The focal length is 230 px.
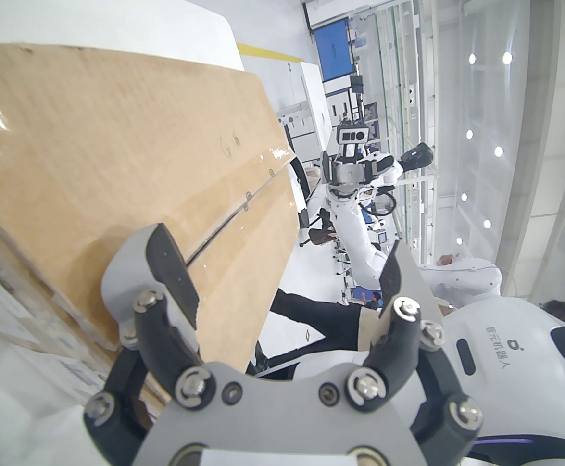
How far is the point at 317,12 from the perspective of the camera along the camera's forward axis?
4.600 metres

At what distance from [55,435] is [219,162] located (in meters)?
0.326

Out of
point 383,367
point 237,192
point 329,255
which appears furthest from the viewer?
point 329,255

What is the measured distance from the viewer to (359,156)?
0.472 m

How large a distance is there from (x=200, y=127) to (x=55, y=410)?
33.0 centimetres

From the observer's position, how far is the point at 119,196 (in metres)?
0.106

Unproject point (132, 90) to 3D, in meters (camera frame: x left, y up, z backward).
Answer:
(0.082, 0.078, -0.119)

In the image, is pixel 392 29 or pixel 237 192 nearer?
pixel 237 192

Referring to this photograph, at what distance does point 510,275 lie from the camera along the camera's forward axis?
476.8 centimetres

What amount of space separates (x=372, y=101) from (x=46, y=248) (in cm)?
694.5

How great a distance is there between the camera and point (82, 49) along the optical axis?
3.70 inches

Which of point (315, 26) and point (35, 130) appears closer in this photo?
point (35, 130)

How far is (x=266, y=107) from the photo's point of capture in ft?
0.967

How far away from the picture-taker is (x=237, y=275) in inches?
7.59

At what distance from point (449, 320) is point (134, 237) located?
611 mm

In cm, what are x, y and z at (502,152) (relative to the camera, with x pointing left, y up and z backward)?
(-452.8, 165.6, -445.9)

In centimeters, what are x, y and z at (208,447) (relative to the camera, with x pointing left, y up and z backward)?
(1.7, -4.9, -5.0)

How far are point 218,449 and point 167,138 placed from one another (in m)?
0.150

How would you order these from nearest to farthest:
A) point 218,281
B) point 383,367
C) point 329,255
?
point 383,367 < point 218,281 < point 329,255

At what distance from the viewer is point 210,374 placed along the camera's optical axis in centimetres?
6.1

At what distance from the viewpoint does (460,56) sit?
4623mm

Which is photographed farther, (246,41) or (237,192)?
(246,41)

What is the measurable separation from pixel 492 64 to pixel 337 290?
549.8cm
